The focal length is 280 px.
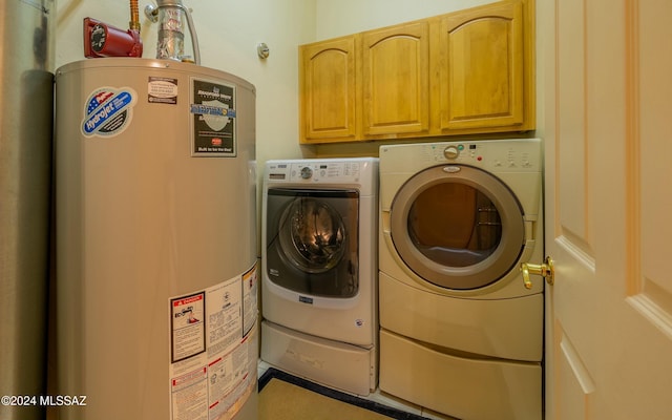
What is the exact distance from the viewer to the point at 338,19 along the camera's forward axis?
2.26 meters

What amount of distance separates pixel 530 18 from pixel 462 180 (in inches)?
40.6

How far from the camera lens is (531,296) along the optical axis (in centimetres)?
117

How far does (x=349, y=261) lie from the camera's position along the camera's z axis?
1404 millimetres

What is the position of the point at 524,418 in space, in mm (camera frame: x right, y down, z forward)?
(798, 883, 1182)

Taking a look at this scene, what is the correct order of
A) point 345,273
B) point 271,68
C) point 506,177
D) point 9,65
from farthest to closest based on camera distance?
point 271,68, point 345,273, point 506,177, point 9,65

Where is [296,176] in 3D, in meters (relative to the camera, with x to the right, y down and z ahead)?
(-0.21, -0.18, 1.50)

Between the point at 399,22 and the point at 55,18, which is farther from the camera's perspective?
the point at 399,22

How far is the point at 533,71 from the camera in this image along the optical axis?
1501mm

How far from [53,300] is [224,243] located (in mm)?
474

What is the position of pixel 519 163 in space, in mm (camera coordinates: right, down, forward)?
(770, -196, 1172)

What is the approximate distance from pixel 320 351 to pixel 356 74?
1759 millimetres

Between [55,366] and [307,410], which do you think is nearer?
[55,366]

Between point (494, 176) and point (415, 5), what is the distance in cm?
152

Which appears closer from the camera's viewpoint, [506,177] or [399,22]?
[506,177]

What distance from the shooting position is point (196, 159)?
60 centimetres

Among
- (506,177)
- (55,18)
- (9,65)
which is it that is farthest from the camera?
(506,177)

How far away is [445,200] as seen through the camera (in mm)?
1461

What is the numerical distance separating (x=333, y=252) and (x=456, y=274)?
23.7 inches

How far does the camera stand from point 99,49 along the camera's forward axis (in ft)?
2.40

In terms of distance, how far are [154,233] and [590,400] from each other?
0.81 metres

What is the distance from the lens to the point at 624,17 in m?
0.33

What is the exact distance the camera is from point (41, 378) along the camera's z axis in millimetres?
624
